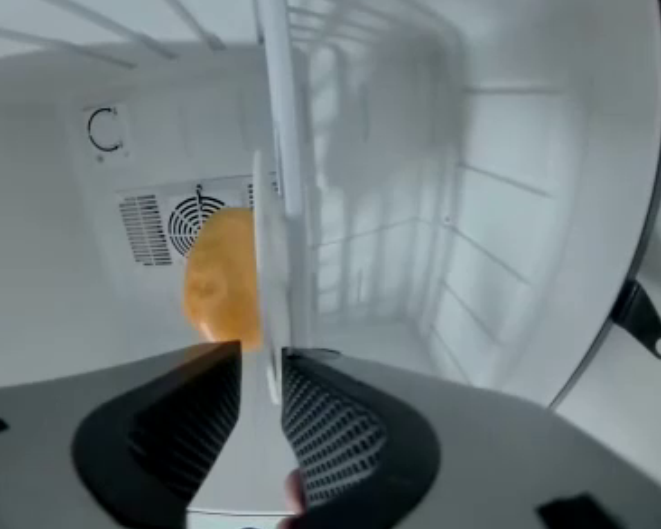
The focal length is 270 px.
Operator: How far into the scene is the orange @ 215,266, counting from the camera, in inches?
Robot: Roughly 5.6 in
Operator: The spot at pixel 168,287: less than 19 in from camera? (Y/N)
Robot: Y
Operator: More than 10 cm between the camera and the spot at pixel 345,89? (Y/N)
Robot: Y
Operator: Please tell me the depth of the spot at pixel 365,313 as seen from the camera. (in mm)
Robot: Roughly 376 mm
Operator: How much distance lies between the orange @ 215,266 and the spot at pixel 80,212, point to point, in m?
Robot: Roughly 0.220 m
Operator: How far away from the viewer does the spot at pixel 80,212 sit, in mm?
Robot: Roughly 210 mm
